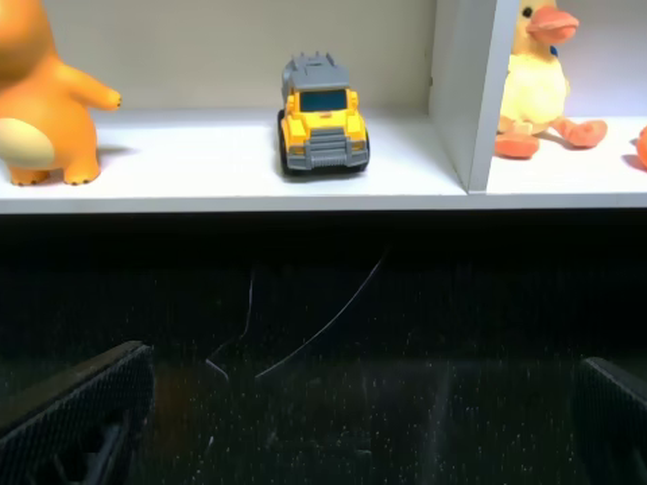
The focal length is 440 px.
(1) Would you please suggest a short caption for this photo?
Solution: Toys on a white shelf
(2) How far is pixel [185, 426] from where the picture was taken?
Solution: 25.6cm
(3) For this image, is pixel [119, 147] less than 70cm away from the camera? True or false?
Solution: True
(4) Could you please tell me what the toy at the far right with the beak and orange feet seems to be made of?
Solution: Soft plush fabric
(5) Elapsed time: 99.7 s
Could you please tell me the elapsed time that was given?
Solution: The elapsed time given is 99.7 seconds.
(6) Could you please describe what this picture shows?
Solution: A yellow and grey toy truck sits on a white shelf between an orange figure and a plush duck, with a dark, scratched surface below.
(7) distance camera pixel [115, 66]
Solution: 44.3cm
